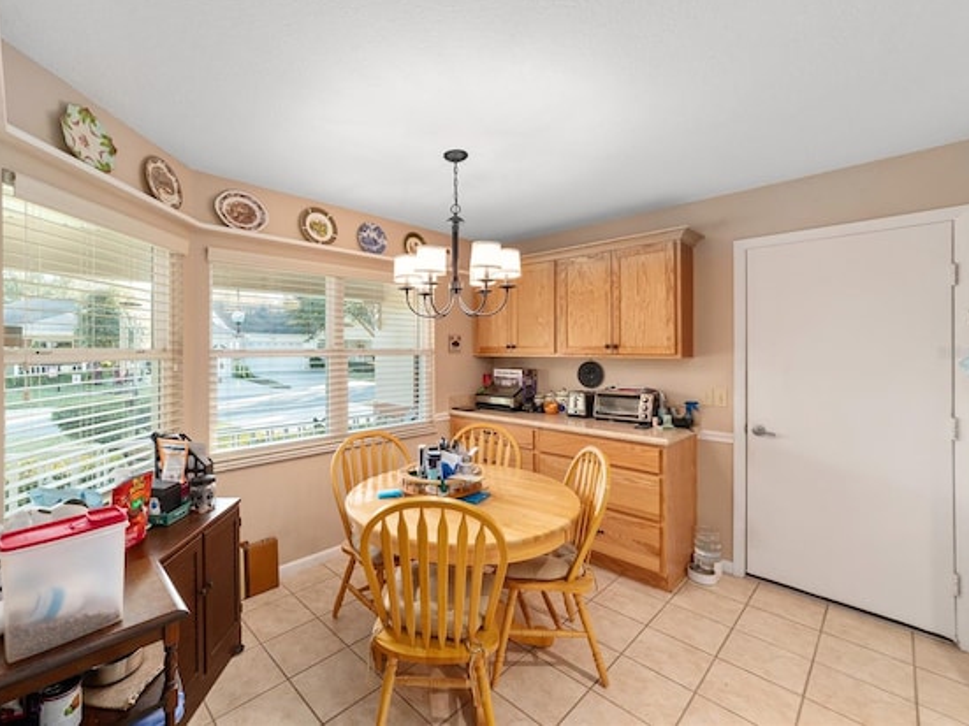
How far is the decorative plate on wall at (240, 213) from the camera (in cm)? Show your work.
Opposite edges: (214, 212), (267, 212)
True span: about 32.7 cm
Span in pixels = 267 - 214 = 53 px
Focal length: about 430 px
Distance = focal length * true span / span in pixels = 430 * 32.7 / 53 = 265.3 cm
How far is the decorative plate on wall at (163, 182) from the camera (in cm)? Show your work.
Opposite edges: (154, 155), (171, 208)
True span: about 28.6 cm
Span in pixels = sqrt((171 - 154)^2 + (208 - 155)^2) = 56 px
Distance = focal length * true span / span in pixels = 430 * 28.6 / 56 = 219.6 cm
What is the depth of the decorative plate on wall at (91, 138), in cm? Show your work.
Opposite edges: (63, 105), (110, 173)
True span: about 33.9 cm
Span in pixels = sqrt((110 - 63)^2 + (173 - 105)^2) = 83 px
Distance = focal length * true span / span in pixels = 430 * 33.9 / 83 = 175.6 cm
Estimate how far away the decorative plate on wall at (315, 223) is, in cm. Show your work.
Opposite edges: (298, 226), (337, 226)
True span: about 26.6 cm
Span in pixels = 337 - 298 = 39 px
Distance = focal length * true span / span in pixels = 430 * 26.6 / 39 = 293.3 cm
